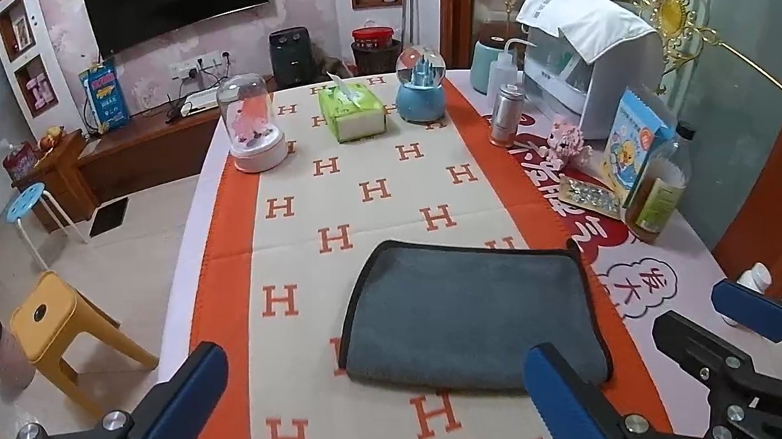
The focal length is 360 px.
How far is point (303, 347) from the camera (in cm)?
38.2
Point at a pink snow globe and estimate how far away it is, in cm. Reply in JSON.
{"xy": [256, 138], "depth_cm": 59.8}
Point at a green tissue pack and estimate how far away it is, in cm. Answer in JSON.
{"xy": [363, 118], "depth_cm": 62.3}
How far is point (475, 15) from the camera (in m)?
1.294
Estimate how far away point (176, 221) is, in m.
1.657
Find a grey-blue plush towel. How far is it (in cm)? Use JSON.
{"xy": [433, 316], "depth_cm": 38.2}
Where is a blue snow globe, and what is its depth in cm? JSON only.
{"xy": [421, 68], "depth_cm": 60.8}
